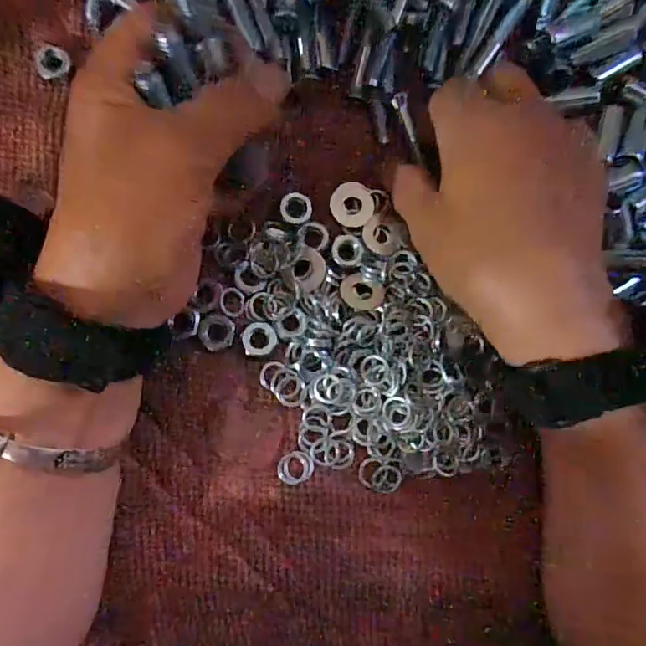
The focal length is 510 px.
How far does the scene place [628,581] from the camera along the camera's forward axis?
0.757ft

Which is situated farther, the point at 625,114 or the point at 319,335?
the point at 625,114

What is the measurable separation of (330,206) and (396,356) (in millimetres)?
82

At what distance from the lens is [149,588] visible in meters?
0.240

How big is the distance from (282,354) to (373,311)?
0.048 m

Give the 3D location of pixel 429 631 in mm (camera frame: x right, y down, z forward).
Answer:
(55, 159, 262)

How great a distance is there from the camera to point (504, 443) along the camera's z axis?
252 mm

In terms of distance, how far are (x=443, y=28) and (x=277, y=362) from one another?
0.189 metres

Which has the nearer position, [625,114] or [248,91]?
[248,91]

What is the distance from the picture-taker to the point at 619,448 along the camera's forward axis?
0.236 meters

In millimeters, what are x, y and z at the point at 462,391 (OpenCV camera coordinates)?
(67, 33, 246)

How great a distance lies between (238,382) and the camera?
0.785ft

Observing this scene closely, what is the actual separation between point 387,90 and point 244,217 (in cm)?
10.1

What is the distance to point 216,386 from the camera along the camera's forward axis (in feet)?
0.781

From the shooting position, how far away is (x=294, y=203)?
25.0 cm

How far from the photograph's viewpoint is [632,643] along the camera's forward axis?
0.227 metres

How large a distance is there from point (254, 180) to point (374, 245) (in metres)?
0.066

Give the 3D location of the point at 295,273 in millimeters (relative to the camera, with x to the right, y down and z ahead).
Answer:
(-13, -24, 245)

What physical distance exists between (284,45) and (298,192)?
0.238 feet

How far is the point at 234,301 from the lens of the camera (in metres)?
0.240

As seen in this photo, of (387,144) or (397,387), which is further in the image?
(387,144)
